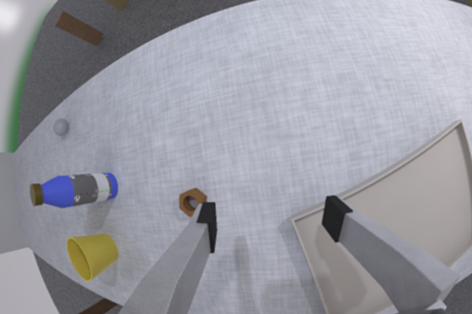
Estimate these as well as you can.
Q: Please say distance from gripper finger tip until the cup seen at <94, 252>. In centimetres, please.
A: ~31.2 cm
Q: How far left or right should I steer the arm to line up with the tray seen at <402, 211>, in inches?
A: 7.3 in to the right
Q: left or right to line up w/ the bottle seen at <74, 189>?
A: Left
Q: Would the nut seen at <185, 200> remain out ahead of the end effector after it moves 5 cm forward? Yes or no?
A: Yes
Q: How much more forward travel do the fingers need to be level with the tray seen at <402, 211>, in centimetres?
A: ~3.9 cm
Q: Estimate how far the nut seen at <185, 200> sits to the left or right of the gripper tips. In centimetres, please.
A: 8.9 cm to the left
